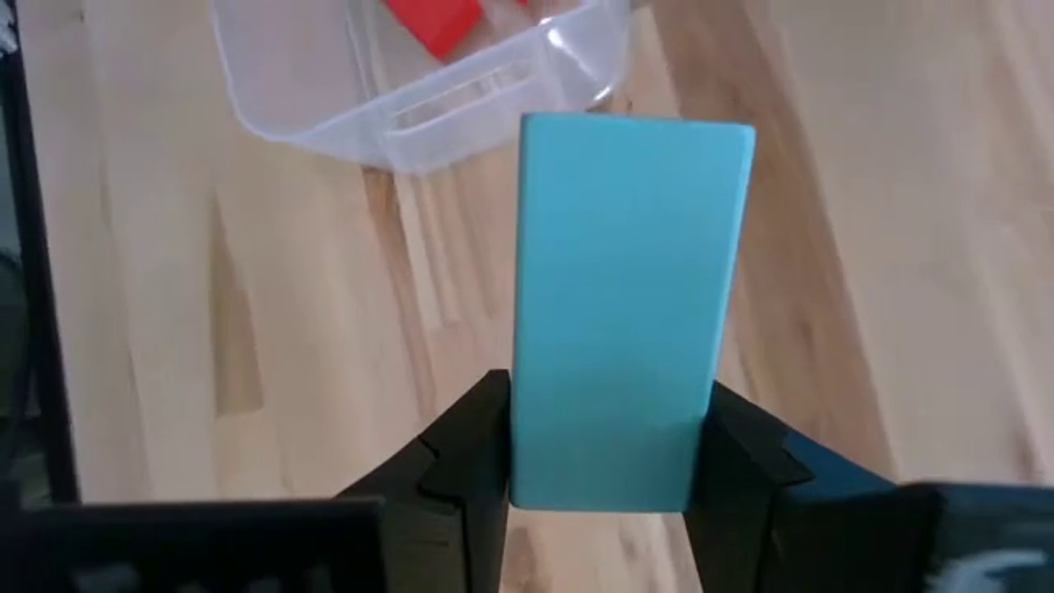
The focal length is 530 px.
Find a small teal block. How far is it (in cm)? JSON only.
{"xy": [631, 182], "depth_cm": 7.3}
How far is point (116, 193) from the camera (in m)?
0.303
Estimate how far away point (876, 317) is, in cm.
20.0
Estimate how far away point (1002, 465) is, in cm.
18.8
